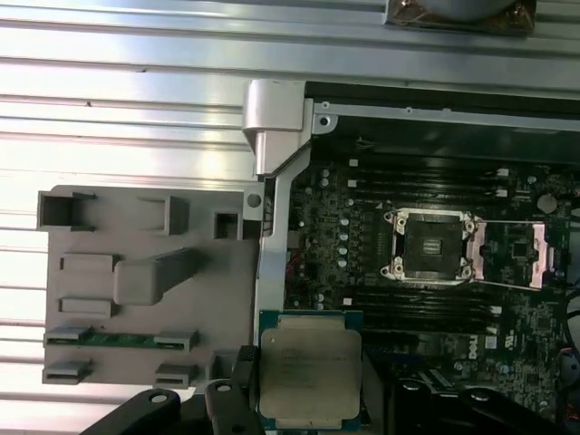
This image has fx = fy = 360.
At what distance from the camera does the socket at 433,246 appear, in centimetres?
36.5 cm
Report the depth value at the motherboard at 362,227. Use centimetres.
36.2 cm
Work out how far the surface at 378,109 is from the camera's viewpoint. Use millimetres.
216 mm
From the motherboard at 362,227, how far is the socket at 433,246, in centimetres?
7.6 cm
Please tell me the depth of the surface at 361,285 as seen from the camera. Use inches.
14.5 in
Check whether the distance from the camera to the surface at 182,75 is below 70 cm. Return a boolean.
true
